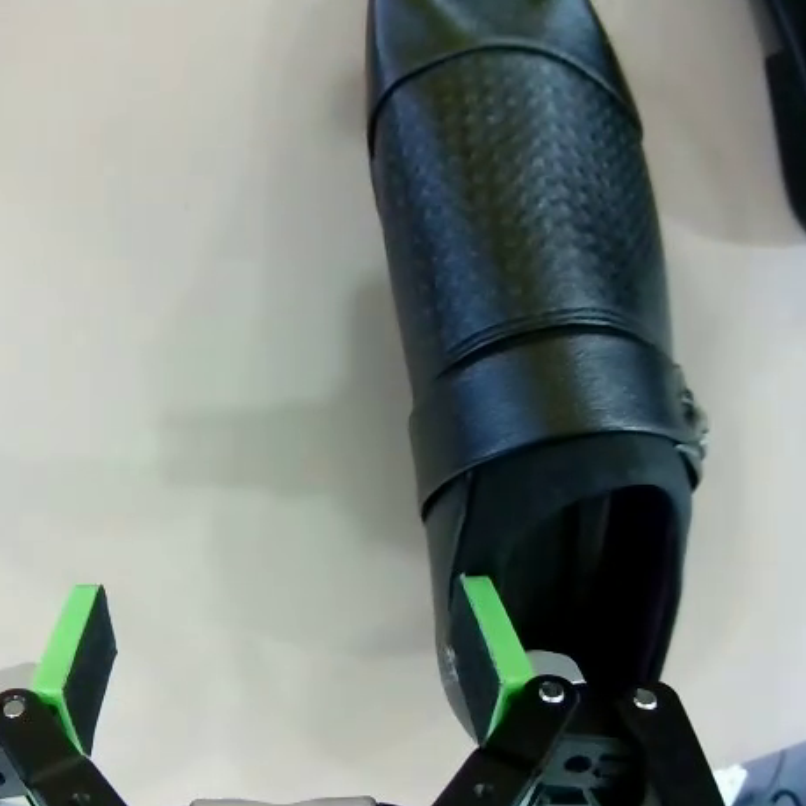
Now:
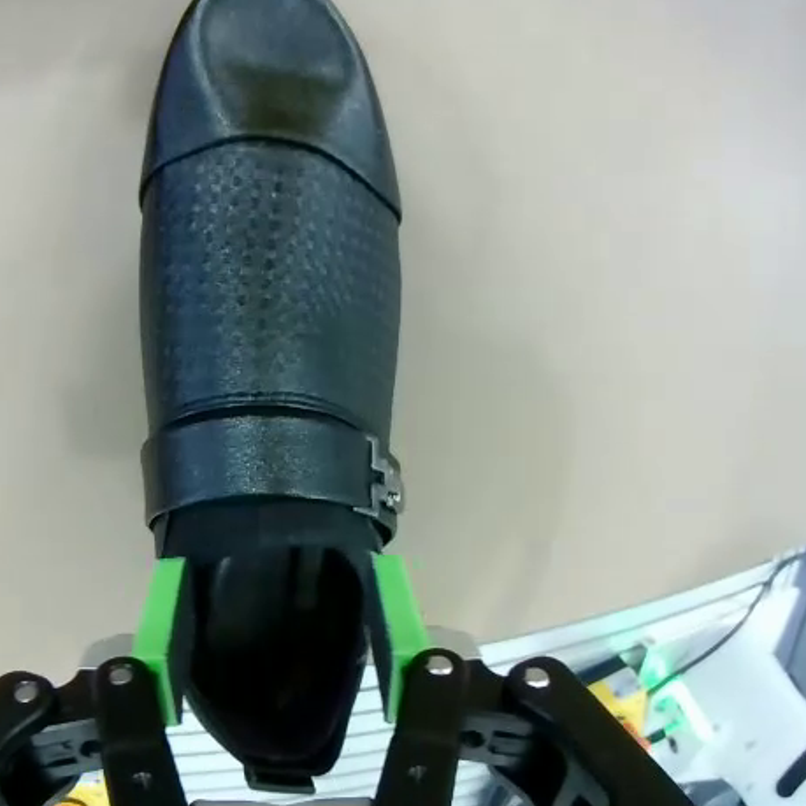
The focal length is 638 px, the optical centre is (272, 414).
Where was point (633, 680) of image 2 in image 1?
out of view
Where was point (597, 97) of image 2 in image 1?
[77, 352]
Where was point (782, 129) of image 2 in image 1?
hidden
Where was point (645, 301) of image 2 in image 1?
[195, 563]
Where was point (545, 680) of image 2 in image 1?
on the gripper
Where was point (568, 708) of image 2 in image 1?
on the gripper
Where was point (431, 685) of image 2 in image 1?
on the gripper
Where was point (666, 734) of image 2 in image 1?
out of view
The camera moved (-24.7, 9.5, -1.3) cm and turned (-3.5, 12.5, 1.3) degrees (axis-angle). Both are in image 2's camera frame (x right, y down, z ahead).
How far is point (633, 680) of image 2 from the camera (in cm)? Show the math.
Same point in image 1: out of view, so can't triangulate
Depth: about 49.3 cm
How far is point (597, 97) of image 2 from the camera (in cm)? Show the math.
Same point in image 1: (77, 352)
Lens distortion: too large to triangulate
Depth: about 21.1 cm
